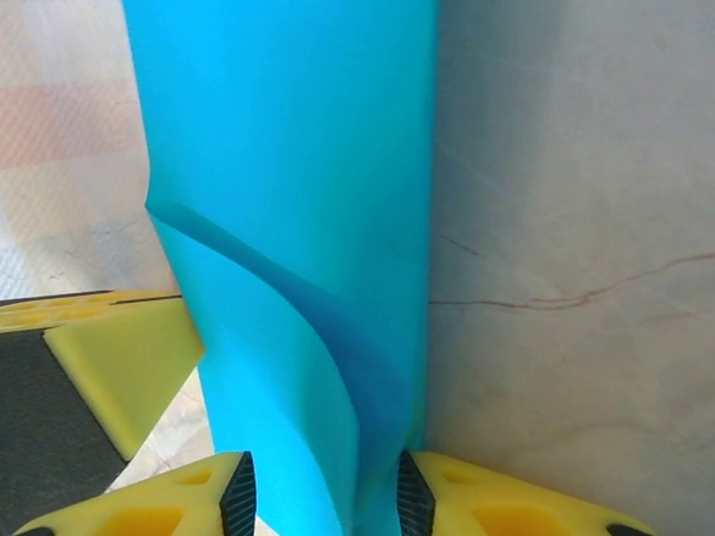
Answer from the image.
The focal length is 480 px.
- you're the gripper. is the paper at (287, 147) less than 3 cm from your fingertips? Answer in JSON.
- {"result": false}
